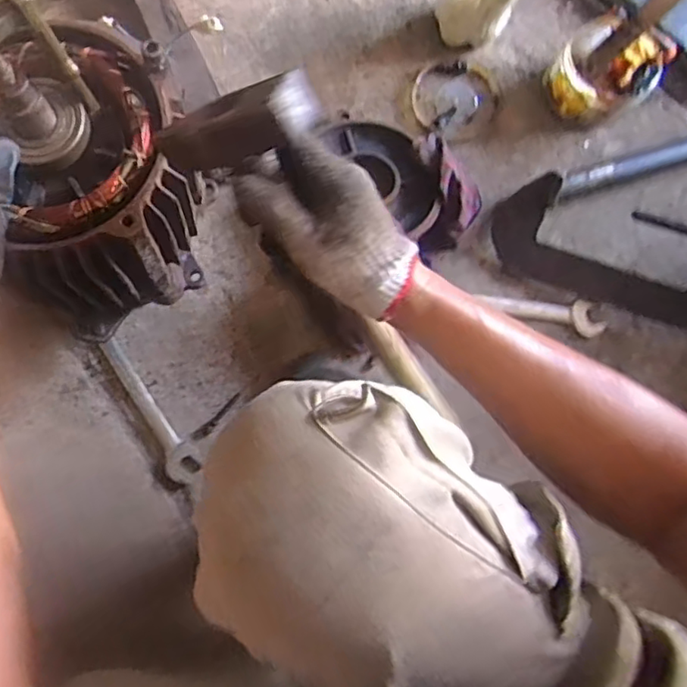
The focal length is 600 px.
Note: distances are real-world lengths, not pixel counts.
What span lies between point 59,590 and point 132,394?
0.211 m

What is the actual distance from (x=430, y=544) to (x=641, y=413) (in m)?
0.189

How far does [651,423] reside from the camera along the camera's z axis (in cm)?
39.1

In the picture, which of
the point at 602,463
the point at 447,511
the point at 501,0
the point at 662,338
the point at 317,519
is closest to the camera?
the point at 317,519

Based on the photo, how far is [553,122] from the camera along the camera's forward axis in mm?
811

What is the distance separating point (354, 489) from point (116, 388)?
0.501 m

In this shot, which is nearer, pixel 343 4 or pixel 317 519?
pixel 317 519

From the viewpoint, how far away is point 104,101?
429mm

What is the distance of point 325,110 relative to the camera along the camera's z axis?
776mm

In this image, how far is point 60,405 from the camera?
0.667m

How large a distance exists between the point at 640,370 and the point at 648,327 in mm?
52

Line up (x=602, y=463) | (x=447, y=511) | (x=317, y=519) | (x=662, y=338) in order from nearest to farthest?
(x=317, y=519) < (x=447, y=511) < (x=602, y=463) < (x=662, y=338)

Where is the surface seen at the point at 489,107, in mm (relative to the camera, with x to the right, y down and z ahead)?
(189, -314, 798)

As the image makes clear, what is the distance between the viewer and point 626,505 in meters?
0.396

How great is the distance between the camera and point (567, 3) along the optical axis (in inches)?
33.09

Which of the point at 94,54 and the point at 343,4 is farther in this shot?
the point at 343,4

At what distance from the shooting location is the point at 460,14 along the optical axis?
0.745 metres

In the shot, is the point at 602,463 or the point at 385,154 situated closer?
the point at 602,463

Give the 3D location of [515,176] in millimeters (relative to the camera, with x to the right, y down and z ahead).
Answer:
(214, -217, 786)

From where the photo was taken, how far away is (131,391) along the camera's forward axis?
682 mm

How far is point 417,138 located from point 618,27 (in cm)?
29.0

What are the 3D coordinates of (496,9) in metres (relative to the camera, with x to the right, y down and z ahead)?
(0.185, -0.413, 0.730)

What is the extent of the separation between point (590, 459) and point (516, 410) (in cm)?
4.9
